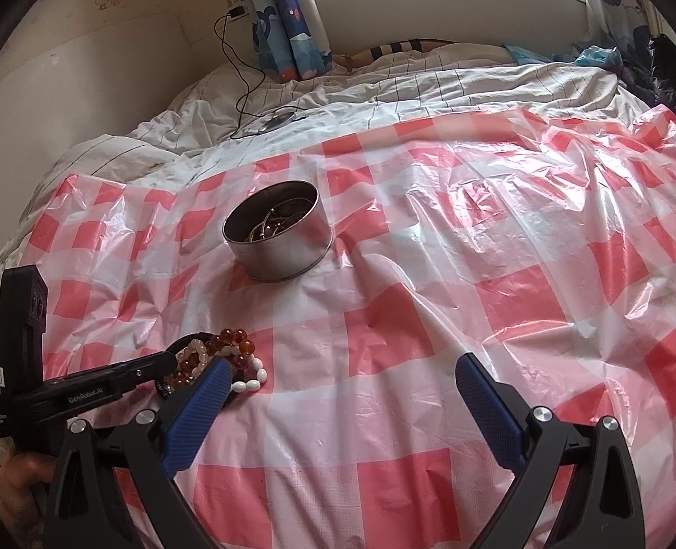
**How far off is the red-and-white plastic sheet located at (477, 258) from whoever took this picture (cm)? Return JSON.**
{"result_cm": 19.5}

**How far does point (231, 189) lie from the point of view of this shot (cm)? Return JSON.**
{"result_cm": 37.6}

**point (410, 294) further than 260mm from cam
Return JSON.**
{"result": false}

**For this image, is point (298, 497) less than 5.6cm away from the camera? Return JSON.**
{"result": false}

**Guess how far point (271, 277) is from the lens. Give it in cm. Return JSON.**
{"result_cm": 24.9}

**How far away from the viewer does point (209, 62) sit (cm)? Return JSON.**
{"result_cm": 88.5}

